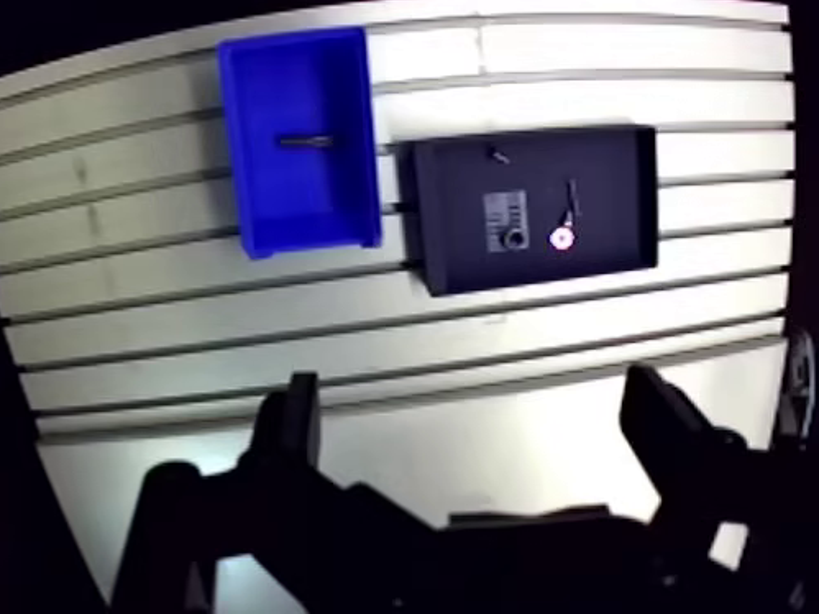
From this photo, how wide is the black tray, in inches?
5.1
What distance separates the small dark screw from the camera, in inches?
20.3
